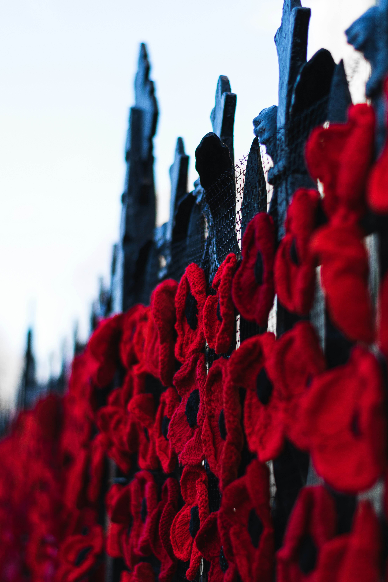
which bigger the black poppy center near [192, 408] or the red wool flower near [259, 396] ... red wool flower
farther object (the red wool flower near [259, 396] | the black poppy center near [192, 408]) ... black poppy center
